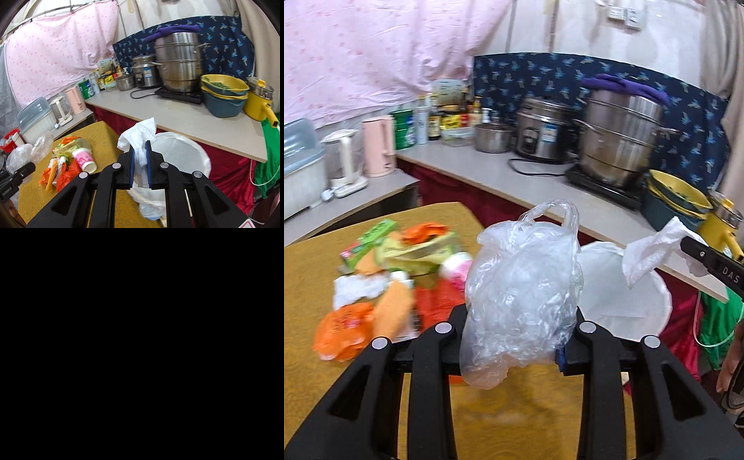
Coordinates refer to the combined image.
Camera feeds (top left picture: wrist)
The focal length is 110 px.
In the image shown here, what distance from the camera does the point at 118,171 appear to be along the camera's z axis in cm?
7.1

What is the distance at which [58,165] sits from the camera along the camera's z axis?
306mm

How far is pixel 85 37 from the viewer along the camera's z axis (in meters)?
0.842

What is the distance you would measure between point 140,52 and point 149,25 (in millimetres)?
312

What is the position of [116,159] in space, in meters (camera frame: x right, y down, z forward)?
(-0.089, 0.150, 0.369)

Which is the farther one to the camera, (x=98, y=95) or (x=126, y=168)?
(x=98, y=95)

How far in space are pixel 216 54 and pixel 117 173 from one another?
0.899 m

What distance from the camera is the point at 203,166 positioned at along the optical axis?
0.811 ft

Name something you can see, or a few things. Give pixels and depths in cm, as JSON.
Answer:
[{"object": "white-lined bin", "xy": [183, 149], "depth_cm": 36.0}, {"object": "pink cup", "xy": [84, 157], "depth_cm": 31.1}, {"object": "white paper tissue", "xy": [140, 138], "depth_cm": 11.4}, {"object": "kitchen counter", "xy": [175, 119], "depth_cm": 43.2}]

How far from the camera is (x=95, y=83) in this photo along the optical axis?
102.2 centimetres

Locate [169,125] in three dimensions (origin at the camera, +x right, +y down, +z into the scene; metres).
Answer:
(0.110, 0.029, 0.408)

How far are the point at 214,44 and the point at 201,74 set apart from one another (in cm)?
37.1

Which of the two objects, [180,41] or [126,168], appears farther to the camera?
[180,41]

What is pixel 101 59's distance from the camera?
1.125 metres

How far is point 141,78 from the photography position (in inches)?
30.17

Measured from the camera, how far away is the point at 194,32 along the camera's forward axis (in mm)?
343

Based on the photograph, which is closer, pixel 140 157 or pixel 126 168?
pixel 126 168

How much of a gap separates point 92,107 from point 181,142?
2.980 feet
